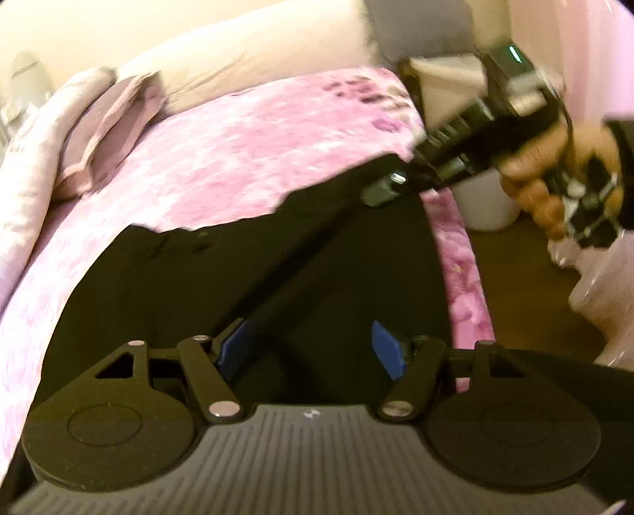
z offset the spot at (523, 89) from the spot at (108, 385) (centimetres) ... 7
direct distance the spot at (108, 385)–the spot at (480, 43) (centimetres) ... 105
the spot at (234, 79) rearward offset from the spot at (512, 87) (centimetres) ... 58
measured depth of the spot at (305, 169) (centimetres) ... 37
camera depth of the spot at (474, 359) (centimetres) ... 8
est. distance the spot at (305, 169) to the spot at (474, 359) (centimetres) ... 33
